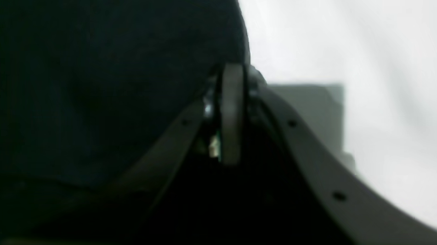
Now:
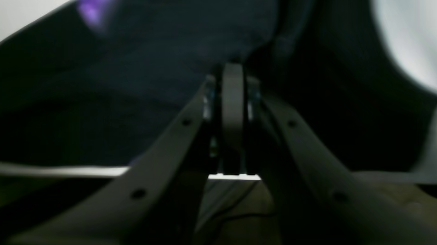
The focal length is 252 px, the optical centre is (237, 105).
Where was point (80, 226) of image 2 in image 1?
on the gripper
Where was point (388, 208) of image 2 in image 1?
on the gripper
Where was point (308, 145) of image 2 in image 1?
on the gripper
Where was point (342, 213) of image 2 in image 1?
on the gripper
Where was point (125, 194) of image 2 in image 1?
on the gripper
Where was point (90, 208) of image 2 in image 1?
on the gripper
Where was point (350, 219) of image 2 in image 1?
on the gripper
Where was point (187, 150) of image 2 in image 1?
on the gripper
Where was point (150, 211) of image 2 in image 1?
on the gripper
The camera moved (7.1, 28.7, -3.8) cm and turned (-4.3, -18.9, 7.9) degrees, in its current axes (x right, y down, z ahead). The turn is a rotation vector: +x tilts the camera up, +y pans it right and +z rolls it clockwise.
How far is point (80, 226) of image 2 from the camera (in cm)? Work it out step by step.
In image 1: it moves with the camera, so can't triangulate
Depth by eye ≈ 4.9 cm
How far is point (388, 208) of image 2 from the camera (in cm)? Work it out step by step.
In image 1: it moves with the camera, so can't triangulate
Depth by eye ≈ 5.5 cm
